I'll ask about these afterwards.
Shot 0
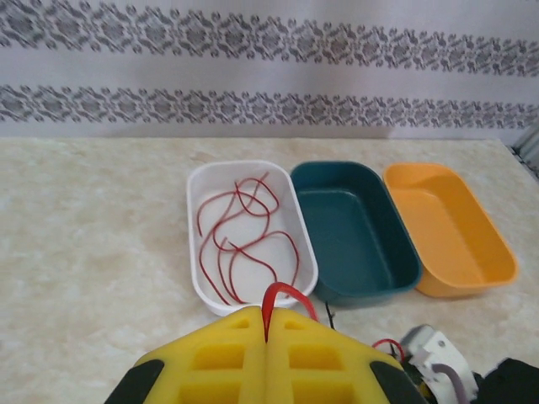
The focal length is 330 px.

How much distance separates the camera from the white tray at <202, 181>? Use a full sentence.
In camera coordinates, the white tray at <202, 181> has a depth of 21.1 inches.
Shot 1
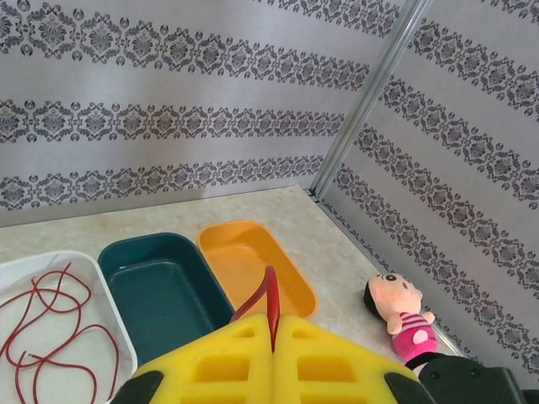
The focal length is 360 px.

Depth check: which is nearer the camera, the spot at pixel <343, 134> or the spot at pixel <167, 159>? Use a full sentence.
In the comparison between the spot at pixel <343, 134> and the spot at pixel <167, 159>, the closer to the camera is the spot at pixel <167, 159>.
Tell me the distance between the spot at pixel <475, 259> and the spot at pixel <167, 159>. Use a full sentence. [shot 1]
The estimated distance from the spot at pixel <167, 159> to the spot at pixel <475, 259> is 27.3 inches.
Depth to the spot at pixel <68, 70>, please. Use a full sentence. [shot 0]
The spot at pixel <68, 70> has a depth from the camera of 20.2 inches.
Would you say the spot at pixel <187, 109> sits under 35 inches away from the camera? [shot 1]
Yes
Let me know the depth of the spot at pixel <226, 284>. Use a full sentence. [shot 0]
Judging by eye, the spot at pixel <226, 284> is 18.6 inches from the camera.
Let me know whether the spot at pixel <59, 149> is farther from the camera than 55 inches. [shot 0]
No
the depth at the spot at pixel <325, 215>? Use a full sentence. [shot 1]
The camera is separated from the spot at pixel <325, 215> by 38.1 inches.
